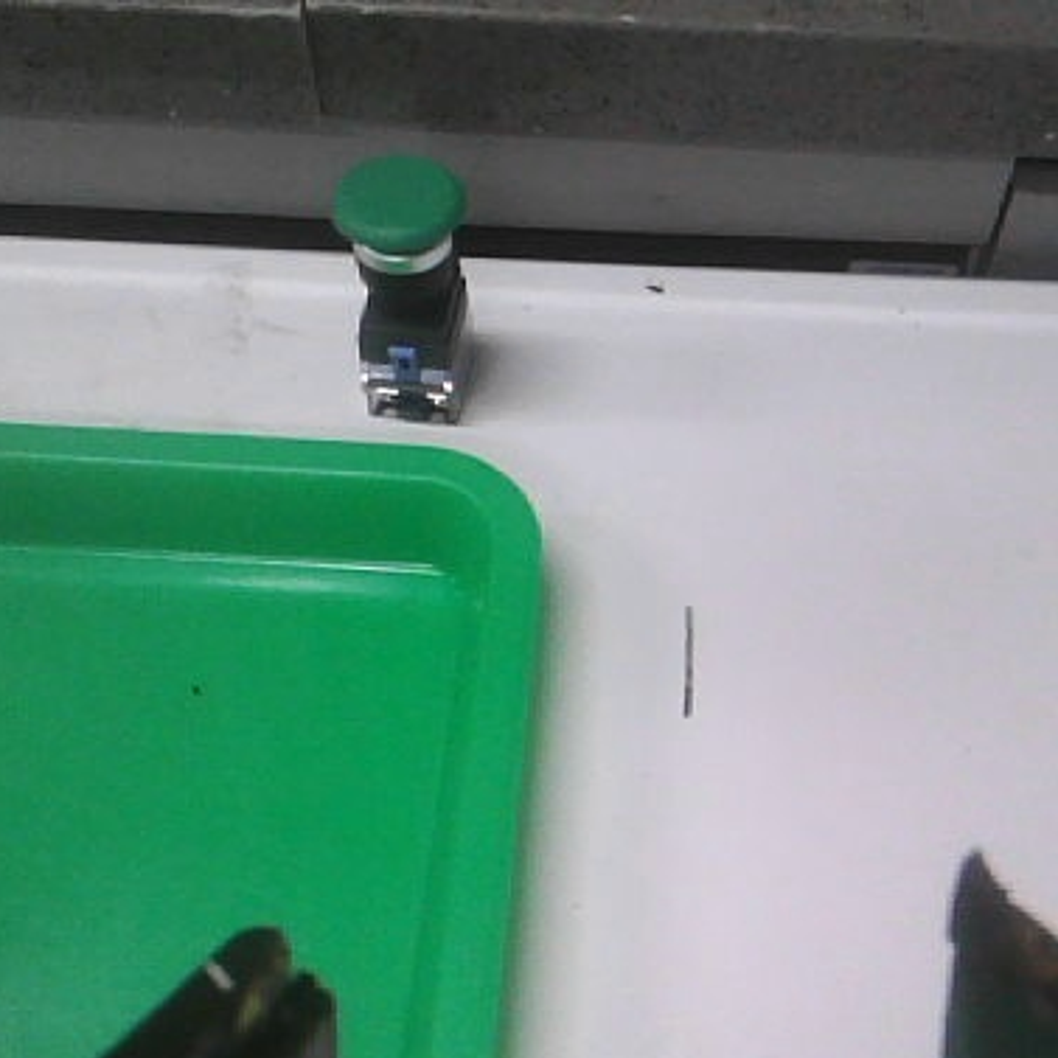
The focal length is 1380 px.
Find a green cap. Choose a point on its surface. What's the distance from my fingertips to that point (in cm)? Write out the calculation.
Where the fingertips would meet: at (638, 1020), depth: about 11.7 cm
Green cap: at (402, 203), depth: about 38.9 cm
Ahead = object depth - fingertip depth = 38.9 - 11.7 = 27.2 cm
Right of the fingertips: about -5.9 cm
Down from the fingertips: about -15.5 cm
Straight-line distance = sqrt(ahead^2 + right^2 + down^2) = sqrt(27.2^2 + (-5.9)^2 + (-15.5)^2) = 31.9 cm
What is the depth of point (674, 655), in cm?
39.4
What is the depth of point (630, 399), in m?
0.450
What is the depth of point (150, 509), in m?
0.397
